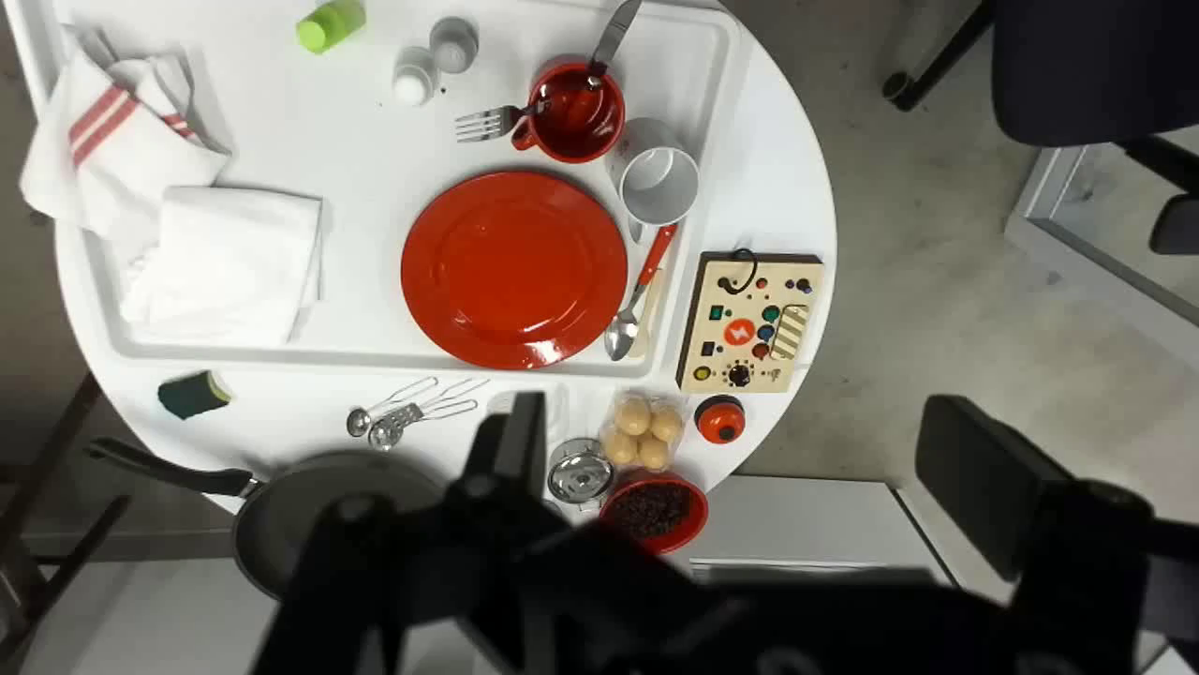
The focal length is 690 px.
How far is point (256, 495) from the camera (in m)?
0.913
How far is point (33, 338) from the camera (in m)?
1.589
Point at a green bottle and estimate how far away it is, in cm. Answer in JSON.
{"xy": [326, 26], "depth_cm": 53.5}
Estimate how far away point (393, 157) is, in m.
0.706
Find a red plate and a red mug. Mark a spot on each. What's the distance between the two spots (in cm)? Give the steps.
Red plate: at (513, 268), depth ≈ 78.4 cm
Red mug: at (576, 129), depth ≈ 67.7 cm
Gap in the image plane ≈ 14.7 cm
Depth gap = 78.4 − 67.7 = 10.7 cm
Total distance = √(gap in the image plane² + depth gap²) = √(14.7² + 10.7²) = 18.2 cm
